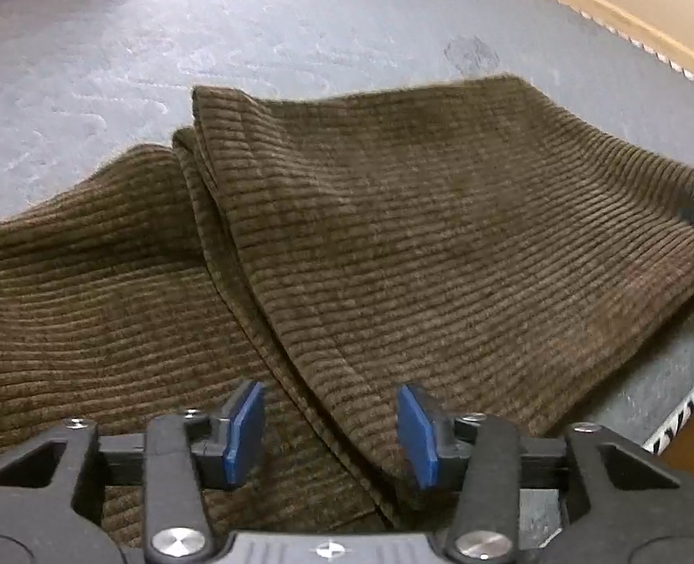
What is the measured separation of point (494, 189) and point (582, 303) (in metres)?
0.100

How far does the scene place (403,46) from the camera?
656mm

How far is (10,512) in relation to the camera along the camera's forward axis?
0.060 metres

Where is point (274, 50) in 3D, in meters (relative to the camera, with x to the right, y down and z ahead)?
(-0.085, -0.277, 0.584)

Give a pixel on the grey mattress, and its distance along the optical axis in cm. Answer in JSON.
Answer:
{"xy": [279, 10], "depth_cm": 69.6}

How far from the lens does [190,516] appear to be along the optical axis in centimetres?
7.0

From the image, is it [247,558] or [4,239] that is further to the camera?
[4,239]

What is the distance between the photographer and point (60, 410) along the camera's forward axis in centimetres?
18.8

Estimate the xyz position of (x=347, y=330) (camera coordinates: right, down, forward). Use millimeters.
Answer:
(0, 23, 244)

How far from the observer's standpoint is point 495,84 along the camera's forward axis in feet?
1.317

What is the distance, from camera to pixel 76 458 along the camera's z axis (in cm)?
8.1

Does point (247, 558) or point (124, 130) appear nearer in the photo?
point (247, 558)

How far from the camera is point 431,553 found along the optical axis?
0.062 m

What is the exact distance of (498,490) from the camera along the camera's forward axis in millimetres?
78

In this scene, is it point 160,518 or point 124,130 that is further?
point 124,130

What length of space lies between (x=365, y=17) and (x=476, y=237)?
0.554m

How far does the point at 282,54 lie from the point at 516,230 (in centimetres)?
39.5

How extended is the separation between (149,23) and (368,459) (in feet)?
2.121
